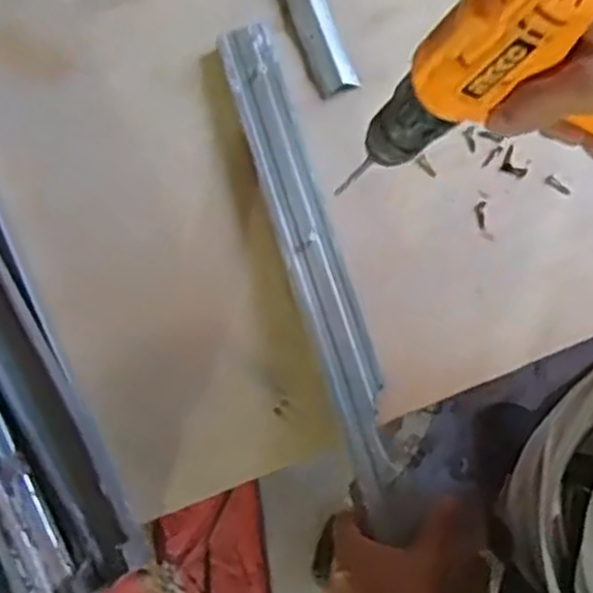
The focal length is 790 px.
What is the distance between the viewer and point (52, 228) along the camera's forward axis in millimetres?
712

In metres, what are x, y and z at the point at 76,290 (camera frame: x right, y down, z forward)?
(-0.197, -0.005, 0.704)

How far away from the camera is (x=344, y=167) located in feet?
2.407

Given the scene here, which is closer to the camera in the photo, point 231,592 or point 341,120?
point 341,120

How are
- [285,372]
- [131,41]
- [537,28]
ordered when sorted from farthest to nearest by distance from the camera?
[131,41]
[285,372]
[537,28]

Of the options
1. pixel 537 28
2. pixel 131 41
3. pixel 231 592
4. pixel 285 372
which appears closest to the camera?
pixel 537 28

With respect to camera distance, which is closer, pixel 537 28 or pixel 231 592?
pixel 537 28

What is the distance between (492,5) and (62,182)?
439mm

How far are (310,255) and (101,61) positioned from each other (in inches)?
11.54

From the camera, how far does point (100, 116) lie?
761 mm

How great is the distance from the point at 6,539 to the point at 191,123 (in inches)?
16.20

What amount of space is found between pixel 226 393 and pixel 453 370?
20.2 centimetres

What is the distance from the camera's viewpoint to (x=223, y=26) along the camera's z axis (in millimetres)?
783

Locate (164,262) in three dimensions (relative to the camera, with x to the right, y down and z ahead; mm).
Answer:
(-123, -31, 736)

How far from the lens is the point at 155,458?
2.221 feet

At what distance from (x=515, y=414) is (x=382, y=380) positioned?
2.843ft

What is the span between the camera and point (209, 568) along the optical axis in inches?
55.49

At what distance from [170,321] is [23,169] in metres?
0.196

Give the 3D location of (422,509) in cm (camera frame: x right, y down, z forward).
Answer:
(10.1, 17.3, 64.2)

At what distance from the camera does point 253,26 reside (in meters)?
0.752

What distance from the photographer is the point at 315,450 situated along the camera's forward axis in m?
0.697

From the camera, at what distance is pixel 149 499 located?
2.181ft
